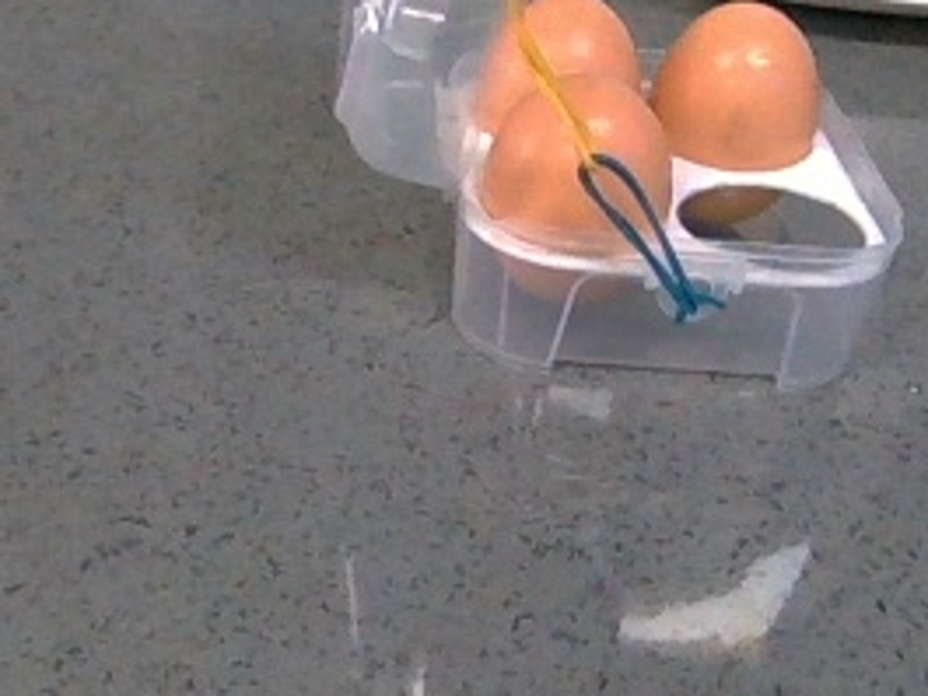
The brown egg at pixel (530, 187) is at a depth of 30.6 cm.
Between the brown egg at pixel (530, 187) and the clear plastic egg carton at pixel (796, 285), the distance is 6.2 cm.
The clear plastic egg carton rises 3.6 cm from the table.
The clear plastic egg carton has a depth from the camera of 30.4 cm.
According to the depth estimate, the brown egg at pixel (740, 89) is 33.7 cm from the camera.
